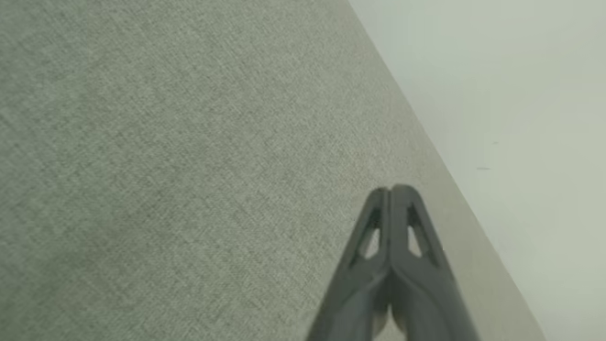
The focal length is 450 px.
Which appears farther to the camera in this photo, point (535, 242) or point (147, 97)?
point (535, 242)

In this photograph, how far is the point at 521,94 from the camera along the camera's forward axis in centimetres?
57.1

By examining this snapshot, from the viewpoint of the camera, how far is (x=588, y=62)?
20.70 inches

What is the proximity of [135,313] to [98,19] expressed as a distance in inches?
4.71

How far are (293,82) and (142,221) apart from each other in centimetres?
15.2

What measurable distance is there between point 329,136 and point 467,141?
0.391m

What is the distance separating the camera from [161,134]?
0.198m

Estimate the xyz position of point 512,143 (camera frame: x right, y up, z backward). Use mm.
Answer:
(305, 41, -607)

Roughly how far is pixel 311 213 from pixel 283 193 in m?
0.022

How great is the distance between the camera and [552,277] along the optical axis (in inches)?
27.49

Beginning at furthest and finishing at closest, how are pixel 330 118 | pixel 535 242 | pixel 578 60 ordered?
pixel 535 242 → pixel 578 60 → pixel 330 118

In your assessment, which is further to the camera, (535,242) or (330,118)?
(535,242)

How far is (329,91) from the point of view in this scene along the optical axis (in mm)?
338

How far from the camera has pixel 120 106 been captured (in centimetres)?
18.9

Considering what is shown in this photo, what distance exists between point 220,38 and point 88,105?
97 mm

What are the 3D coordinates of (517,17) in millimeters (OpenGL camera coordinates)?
(269, 195, -528)

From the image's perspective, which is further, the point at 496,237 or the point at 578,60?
the point at 496,237

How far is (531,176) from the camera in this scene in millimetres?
623

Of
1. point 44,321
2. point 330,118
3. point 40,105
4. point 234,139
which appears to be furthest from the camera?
point 330,118

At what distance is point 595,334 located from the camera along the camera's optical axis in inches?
28.85

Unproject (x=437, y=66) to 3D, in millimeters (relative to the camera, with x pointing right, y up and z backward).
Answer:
(183, 142, -586)

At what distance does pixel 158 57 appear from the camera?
21.4cm

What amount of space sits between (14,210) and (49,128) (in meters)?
0.031
